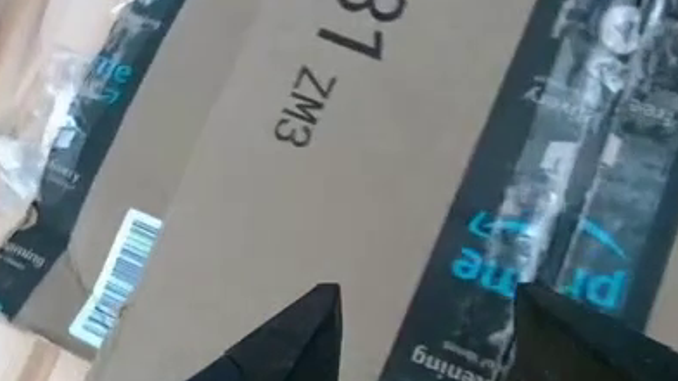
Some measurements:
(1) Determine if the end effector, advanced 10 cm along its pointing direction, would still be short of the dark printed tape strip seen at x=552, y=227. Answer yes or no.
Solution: no
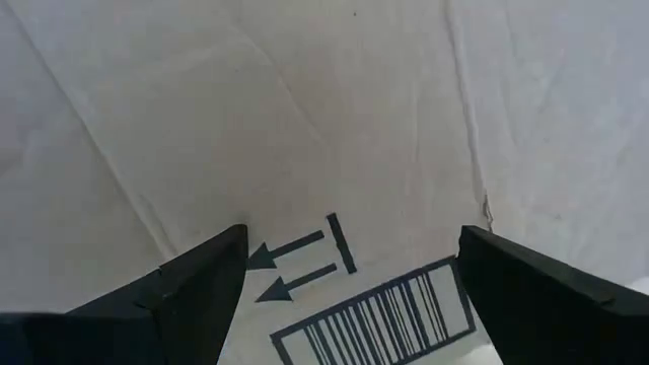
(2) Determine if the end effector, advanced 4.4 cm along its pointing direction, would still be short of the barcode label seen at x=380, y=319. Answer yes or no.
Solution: no
